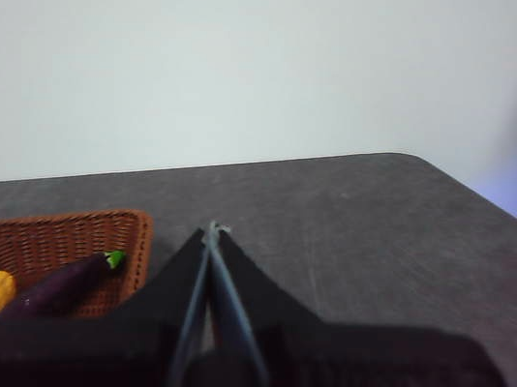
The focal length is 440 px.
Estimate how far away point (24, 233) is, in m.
0.478
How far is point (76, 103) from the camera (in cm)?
72.6
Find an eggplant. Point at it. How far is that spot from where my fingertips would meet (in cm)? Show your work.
Where the fingertips would meet: pixel (214, 237), depth ≈ 13.4 cm
Eggplant: pixel (62, 289), depth ≈ 39.3 cm
Ahead = object depth − fingertip depth = 39.3 − 13.4 = 25.9 cm
Right of the fingertips ≈ -13.6 cm
Down from the fingertips ≈ 9.6 cm
Distance = √(ahead² + right² + down²) = √(25.9² + (-13.6)² + 9.6²) = 30.8 cm
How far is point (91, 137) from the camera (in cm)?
75.1
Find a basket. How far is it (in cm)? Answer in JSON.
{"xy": [27, 247], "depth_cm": 47.9}
